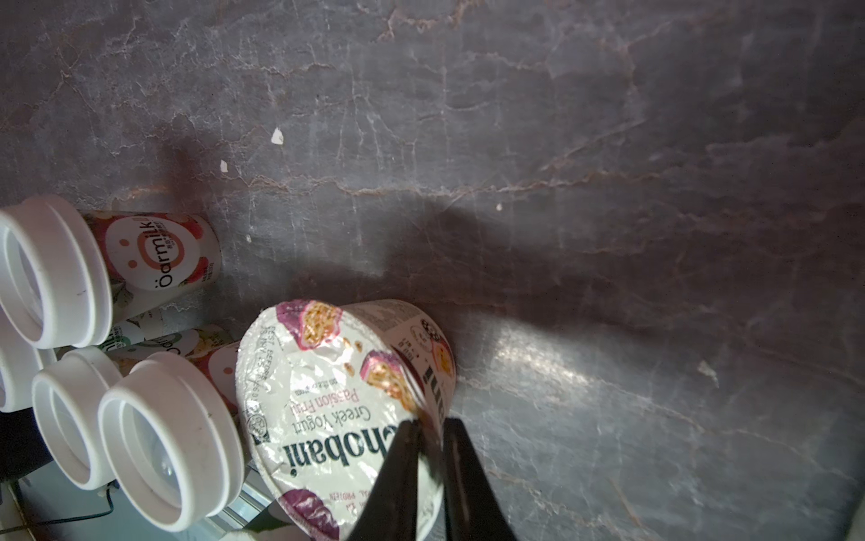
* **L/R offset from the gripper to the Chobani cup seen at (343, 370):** Left: 1 in
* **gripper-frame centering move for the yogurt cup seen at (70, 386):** Left: 7 in, then down: 1 in
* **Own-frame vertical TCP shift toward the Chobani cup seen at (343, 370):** Up
